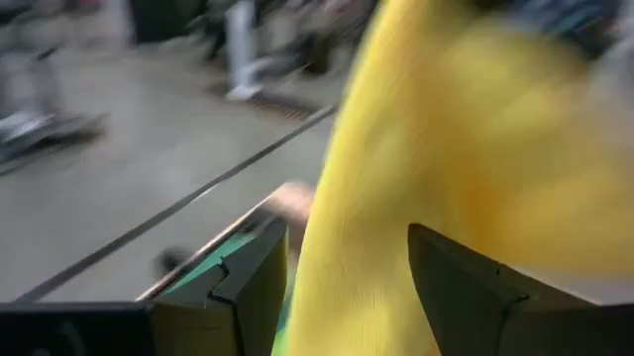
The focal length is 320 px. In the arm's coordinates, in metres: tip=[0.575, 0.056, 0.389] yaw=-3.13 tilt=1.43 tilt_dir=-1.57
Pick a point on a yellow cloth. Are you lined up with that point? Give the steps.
Yellow cloth: at (447, 148)
Going straight down, the gripper lands at: (349, 236)
Offset right in the picture ≈ 0.030 m
Offset up in the picture ≈ 0.016 m
Picture right, in the arm's axes = (cos(yaw), sin(yaw)) = (cos(-3.13), sin(-3.13)) = (-1.000, -0.012)
Picture up, in the arm's axes = (-sin(yaw), cos(yaw)) = (0.012, -1.000)
Move = offset right · picture right + offset up · picture up = 0.030 · (-1.000, -0.012) + 0.016 · (0.012, -1.000) = (-0.030, -0.016) m
Goal = tip + move = (0.575, 0.056) + (-0.030, -0.016) = (0.545, 0.040) m
Length of the move = √((-0.030)² + (-0.016)²) = 0.034 m
Lined up (within 0.02 m)? 0.034 ≥ 0.02, so no
